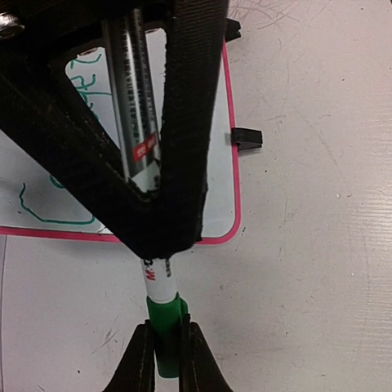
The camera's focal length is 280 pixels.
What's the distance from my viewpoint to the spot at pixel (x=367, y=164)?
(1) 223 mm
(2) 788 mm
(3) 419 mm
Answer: 1
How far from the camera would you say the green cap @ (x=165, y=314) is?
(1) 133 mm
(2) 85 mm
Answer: 2
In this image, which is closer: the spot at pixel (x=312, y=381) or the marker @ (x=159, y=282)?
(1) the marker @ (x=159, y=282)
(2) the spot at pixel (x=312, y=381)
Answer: 1
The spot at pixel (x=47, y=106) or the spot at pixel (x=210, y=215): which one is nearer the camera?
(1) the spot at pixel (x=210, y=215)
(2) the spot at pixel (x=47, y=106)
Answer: 2
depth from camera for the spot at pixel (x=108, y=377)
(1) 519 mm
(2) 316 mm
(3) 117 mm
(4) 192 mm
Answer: 2
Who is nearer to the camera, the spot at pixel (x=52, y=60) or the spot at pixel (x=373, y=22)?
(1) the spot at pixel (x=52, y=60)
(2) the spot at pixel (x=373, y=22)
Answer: 1
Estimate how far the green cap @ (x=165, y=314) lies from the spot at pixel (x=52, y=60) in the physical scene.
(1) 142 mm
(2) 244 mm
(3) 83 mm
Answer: 3
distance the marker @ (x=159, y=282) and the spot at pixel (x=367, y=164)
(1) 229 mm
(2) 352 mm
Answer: 1
